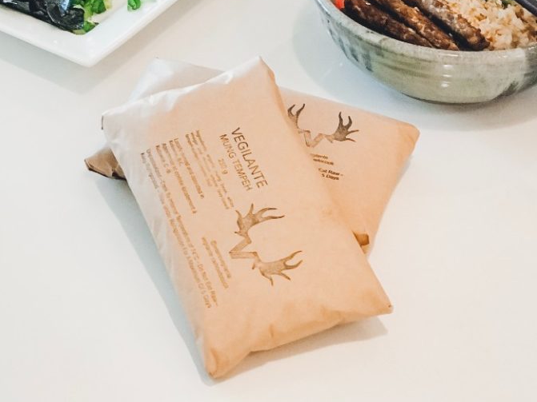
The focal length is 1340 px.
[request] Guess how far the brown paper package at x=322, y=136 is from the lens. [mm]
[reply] Approximately 735 mm.
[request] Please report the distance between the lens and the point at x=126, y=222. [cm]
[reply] I'd say 73.3 cm.
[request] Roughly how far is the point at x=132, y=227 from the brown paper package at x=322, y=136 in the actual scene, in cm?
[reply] I'd say 11.5 cm.
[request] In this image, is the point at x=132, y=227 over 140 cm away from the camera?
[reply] No.
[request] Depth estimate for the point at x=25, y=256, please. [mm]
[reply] The depth is 718 mm.
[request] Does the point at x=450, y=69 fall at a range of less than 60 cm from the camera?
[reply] No.
